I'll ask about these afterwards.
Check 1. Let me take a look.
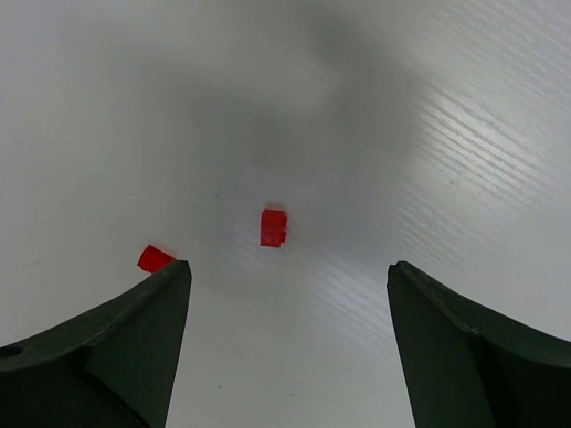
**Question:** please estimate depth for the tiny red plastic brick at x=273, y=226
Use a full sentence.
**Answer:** From the lens, the tiny red plastic brick at x=273, y=226 is about 7.9 in away.

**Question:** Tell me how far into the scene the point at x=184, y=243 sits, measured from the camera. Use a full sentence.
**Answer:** The point at x=184, y=243 appears at a camera distance of 8.6 in.

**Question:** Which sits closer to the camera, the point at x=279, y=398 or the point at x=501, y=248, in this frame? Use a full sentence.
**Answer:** Comparing the point at x=279, y=398 and the point at x=501, y=248, the smaller distance from the camera belongs to the point at x=501, y=248.

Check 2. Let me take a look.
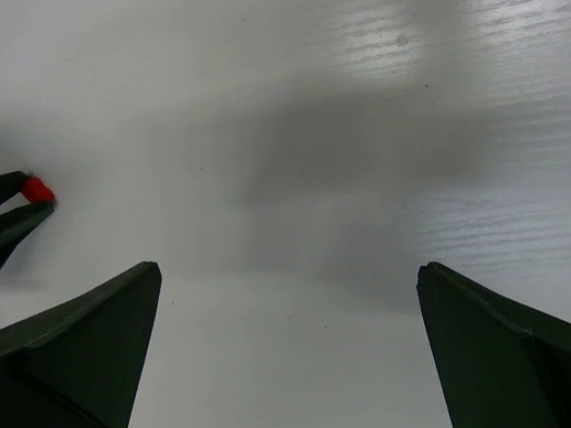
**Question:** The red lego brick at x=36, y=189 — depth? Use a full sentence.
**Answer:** In this image, the depth of the red lego brick at x=36, y=189 is roughly 9.9 in.

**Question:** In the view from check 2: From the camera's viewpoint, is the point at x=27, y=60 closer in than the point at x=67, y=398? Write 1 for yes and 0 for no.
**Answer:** 0

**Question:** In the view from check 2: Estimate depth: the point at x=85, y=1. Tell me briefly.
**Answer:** The point at x=85, y=1 is at a depth of 7.9 in.

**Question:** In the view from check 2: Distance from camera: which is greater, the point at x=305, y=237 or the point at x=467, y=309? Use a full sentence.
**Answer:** For the point at x=305, y=237 versus the point at x=467, y=309, the deeper object is the point at x=305, y=237.

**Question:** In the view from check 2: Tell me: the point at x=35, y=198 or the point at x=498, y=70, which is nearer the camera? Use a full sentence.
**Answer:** In the comparison between the point at x=35, y=198 and the point at x=498, y=70, the closer to the camera is the point at x=498, y=70.

